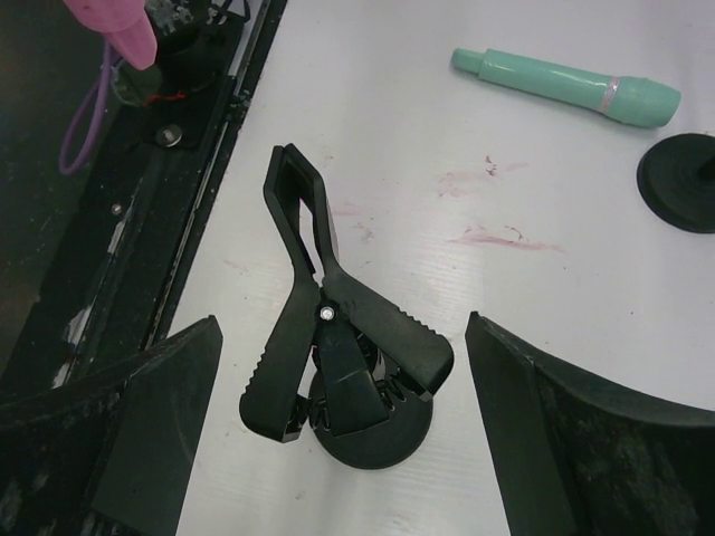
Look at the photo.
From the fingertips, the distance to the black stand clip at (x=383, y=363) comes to 0.041 metres.
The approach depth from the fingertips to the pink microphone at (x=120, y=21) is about 0.124 metres.
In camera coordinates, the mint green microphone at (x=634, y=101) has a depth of 0.440 metres.
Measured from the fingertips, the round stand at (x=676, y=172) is 0.445 metres away.
